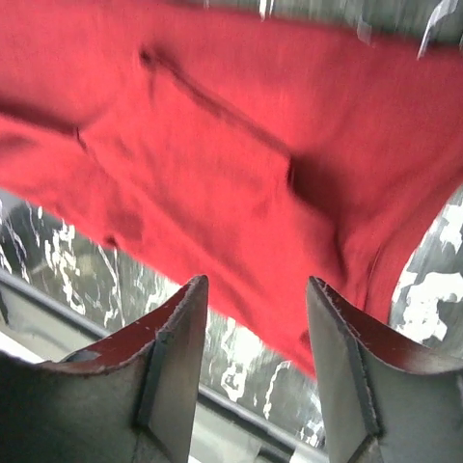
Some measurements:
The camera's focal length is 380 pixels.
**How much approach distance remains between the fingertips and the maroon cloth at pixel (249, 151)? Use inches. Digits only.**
3.6

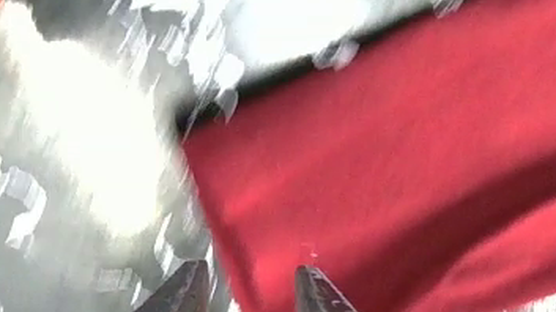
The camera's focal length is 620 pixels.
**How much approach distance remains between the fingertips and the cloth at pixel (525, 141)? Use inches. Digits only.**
4.8

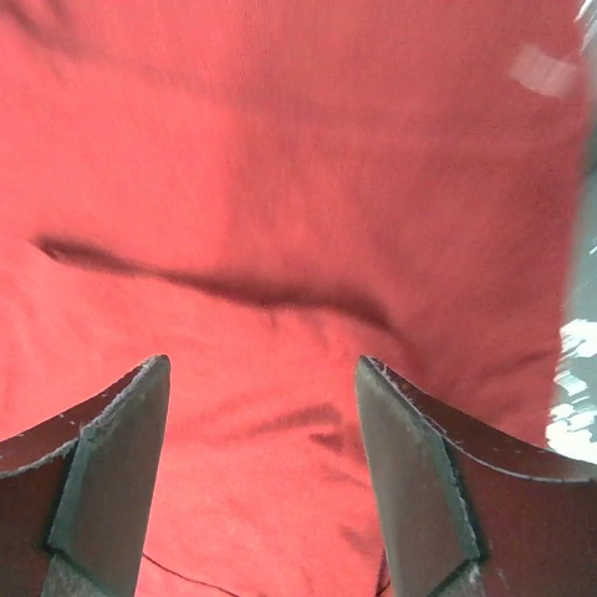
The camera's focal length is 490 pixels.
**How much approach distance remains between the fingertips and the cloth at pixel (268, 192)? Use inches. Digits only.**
2.7

